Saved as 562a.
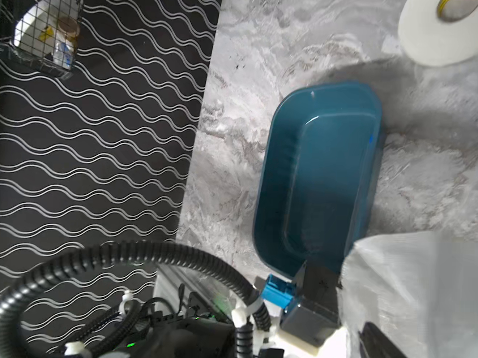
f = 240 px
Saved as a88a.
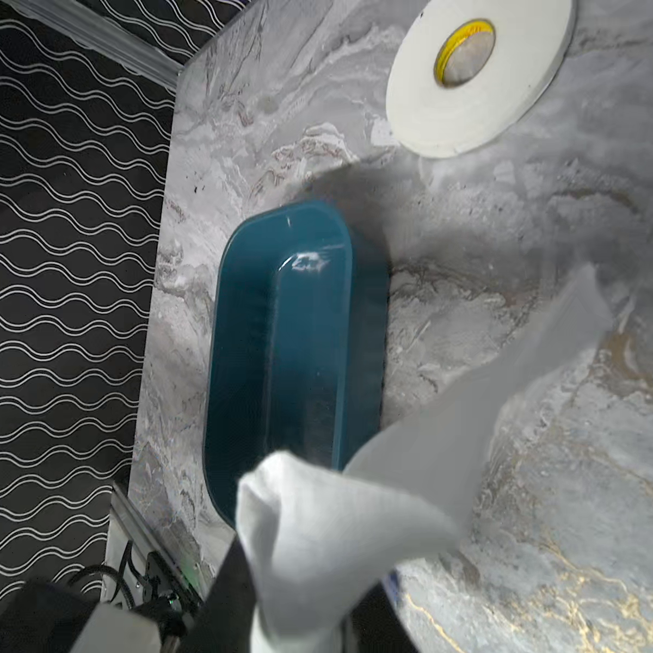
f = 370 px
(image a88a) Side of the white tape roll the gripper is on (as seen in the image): left
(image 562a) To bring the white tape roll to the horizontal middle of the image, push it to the left.
